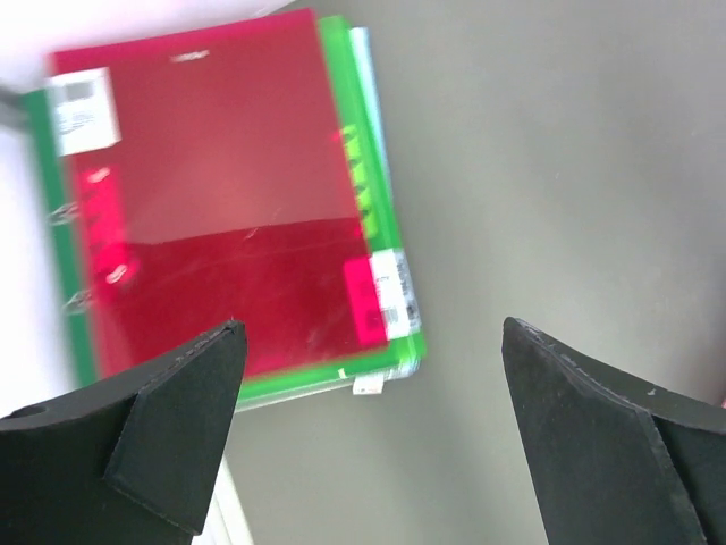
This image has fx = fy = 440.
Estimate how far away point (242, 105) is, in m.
0.392
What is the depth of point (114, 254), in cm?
38.1
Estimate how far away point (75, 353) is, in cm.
37.9
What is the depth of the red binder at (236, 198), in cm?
38.5
